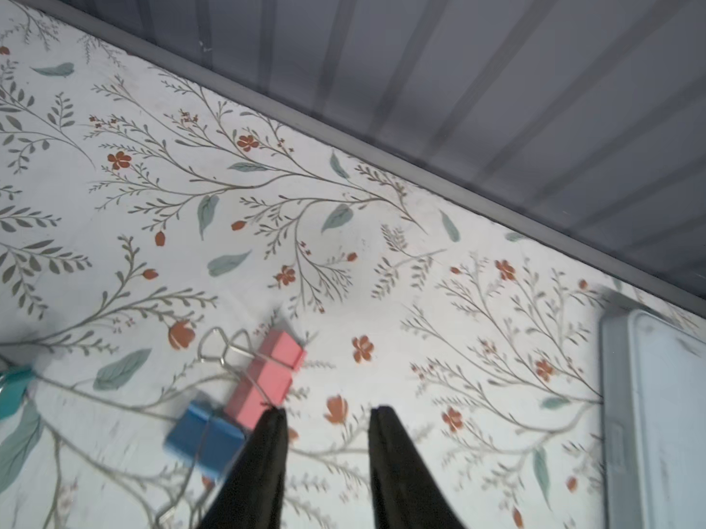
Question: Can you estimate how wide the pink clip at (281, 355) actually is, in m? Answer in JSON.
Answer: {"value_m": 0.028}

